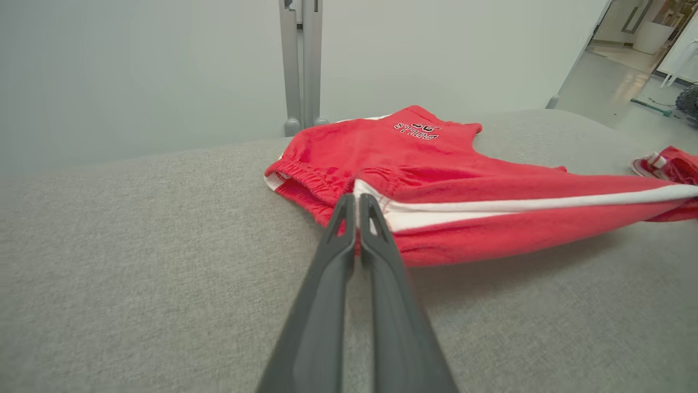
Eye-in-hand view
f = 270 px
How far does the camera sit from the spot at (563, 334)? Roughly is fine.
18 centimeters
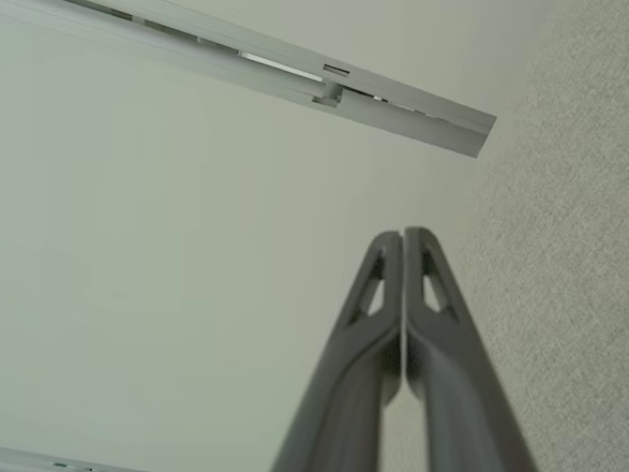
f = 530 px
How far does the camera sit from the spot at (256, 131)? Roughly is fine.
80 centimeters
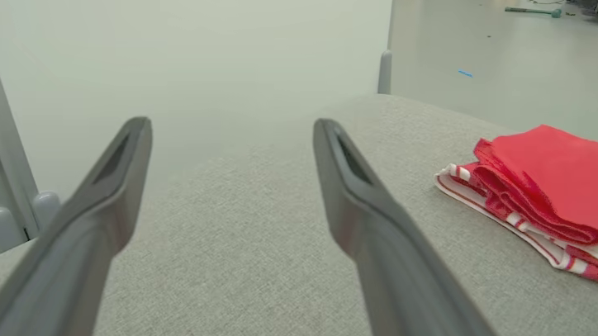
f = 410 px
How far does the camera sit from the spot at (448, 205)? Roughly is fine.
42 centimeters
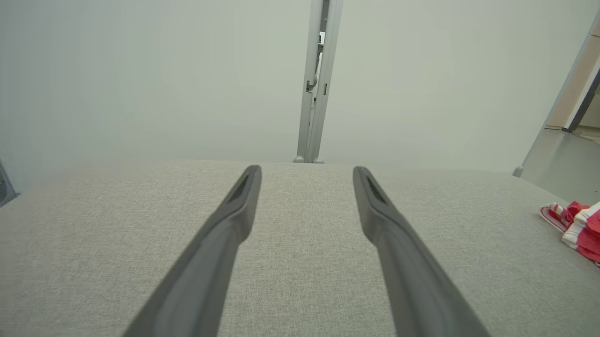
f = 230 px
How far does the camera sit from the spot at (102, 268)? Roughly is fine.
23 centimeters
